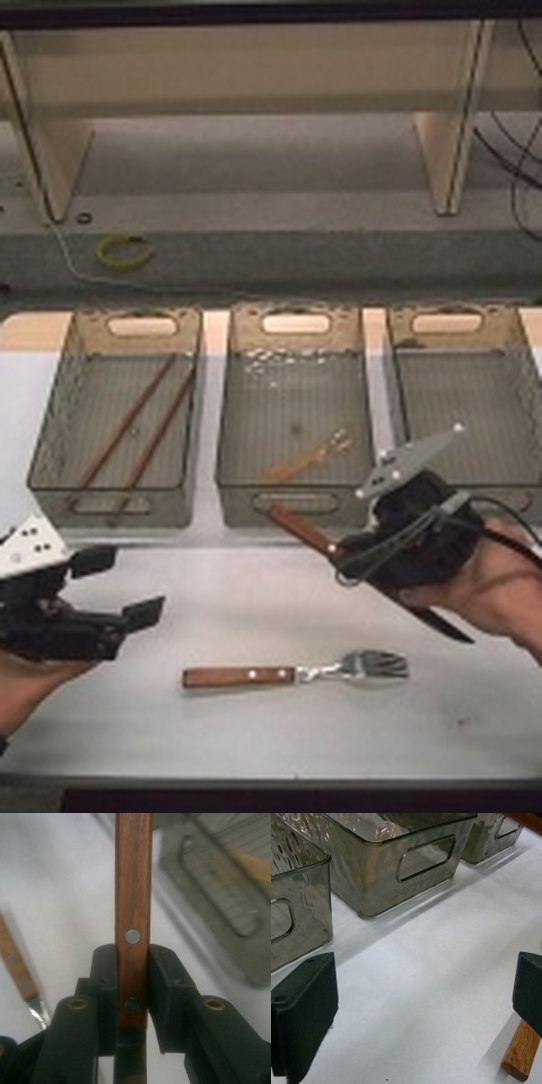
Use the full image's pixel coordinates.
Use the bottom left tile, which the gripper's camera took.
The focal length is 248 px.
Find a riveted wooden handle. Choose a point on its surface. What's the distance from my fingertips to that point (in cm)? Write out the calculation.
Where the fingertips would meet: at (129, 962), depth ≈ 11.2 cm
Riveted wooden handle: at (133, 896), depth ≈ 8.5 cm
Forward = object depth − fingertip depth = 8.5 − 11.2 = -2.7 cm
Right of the fingertips ≈ -0.1 cm
Down from the fingertips ≈ -2.4 cm
Distance = √(forward² + right² + down²) = √((-2.7)² + (-0.1)² + (-2.4)²) = 3.6 cm
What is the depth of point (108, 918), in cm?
22.6
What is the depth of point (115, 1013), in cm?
7.0
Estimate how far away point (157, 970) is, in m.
0.079
